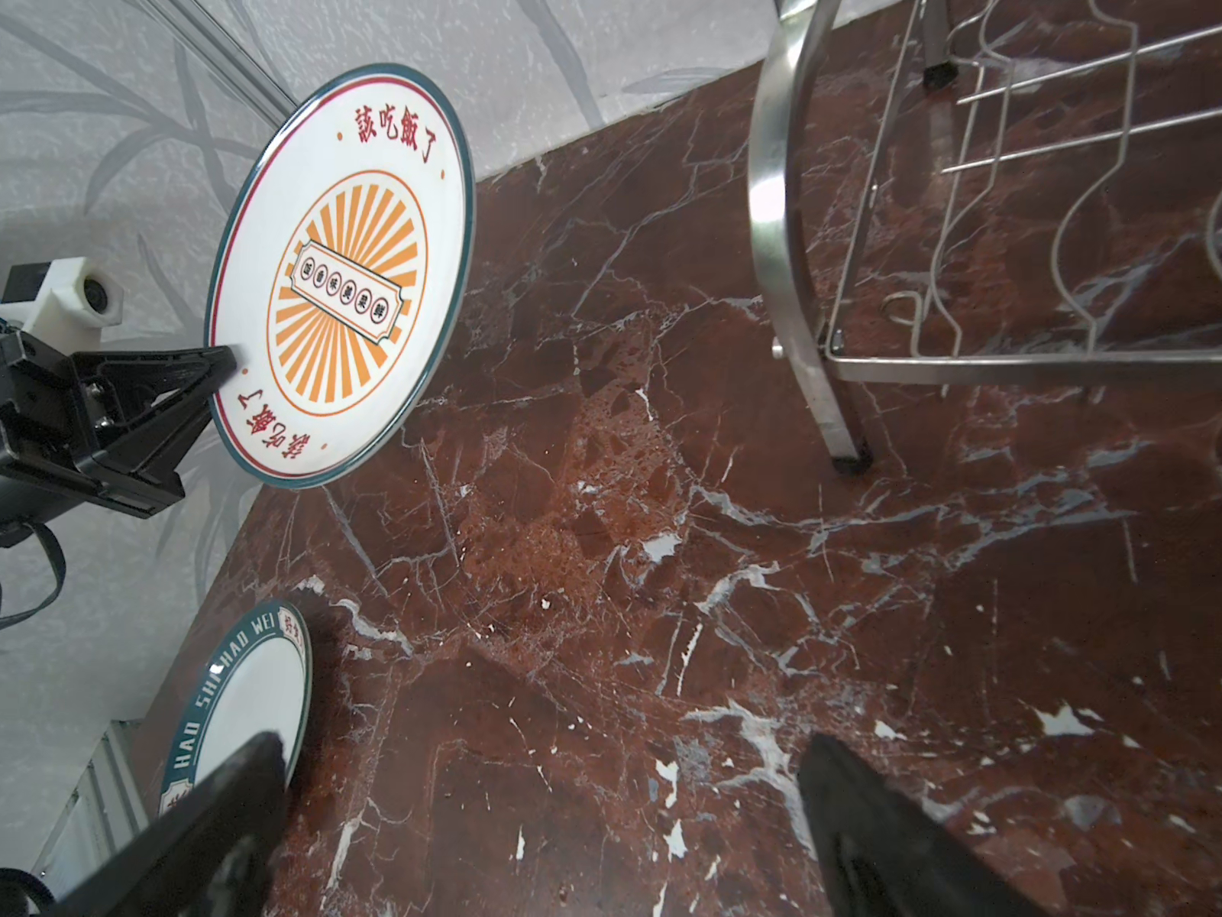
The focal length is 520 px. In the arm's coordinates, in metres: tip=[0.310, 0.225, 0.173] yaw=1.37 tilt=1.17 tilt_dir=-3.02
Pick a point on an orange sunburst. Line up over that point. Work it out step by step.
Orange sunburst: pixel (376, 236)
Going straight down, the gripper lands at: (790, 803)
Error right in the image ~ -0.094 m
Error up in the image ~ 0.221 m
Image right, in the arm's axes = (cos(yaw), sin(yaw)) = (cos(1.37), sin(1.37)) = (0.199, 0.980)
Image up, in the arm's axes = (-sin(yaw), cos(yaw)) = (-0.980, 0.199)
Move = error right * image right + error up * image up = -0.094 * (0.199, 0.980) + 0.221 * (-0.980, 0.199) = (-0.235, -0.048) m
New position = tip + move = (0.310, 0.225) + (-0.235, -0.048) = (0.075, 0.177) m
Distance to move = sqrt((-0.235)**2 + (-0.048)**2) = 0.240 m
Lined up before moving (within 0.02 m)? 0.240 >= 0.02, so no
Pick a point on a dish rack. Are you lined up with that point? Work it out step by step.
Dish rack: pixel (774, 198)
Going straight down, the gripper lands at: (790, 803)
Error right in the image ~ 0.068 m, ignoring height (the point only appears left of the landing spot because of the viewpoint)
Error up in the image ~ 0.135 m
Image right, in the arm's axes = (cos(yaw), sin(yaw)) = (cos(1.37), sin(1.37)) = (0.199, 0.980)
Image up, in the arm's axes = (-sin(yaw), cos(yaw)) = (-0.980, 0.199)
Move = error right * image right + error up * image up = 0.068 * (0.199, 0.980) + 0.135 * (-0.980, 0.199) = (-0.119, 0.094) m
New position = tip + move = (0.310, 0.225) + (-0.119, 0.094) = (0.191, 0.319) m
Distance to move = sqrt((-0.119)**2 + 0.094**2) = 0.152 m
Lined up (within 0.02 m)? 0.152 >= 0.02, so no
